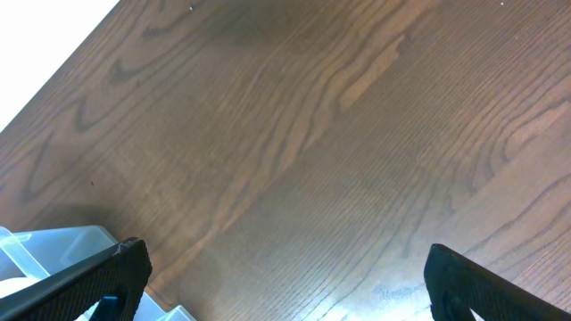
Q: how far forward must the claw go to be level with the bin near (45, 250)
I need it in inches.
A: Around 6.4 in
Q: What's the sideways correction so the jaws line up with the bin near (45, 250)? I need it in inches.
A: 10.0 in to the left
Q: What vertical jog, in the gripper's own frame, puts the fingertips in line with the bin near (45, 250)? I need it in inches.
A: 5.6 in down
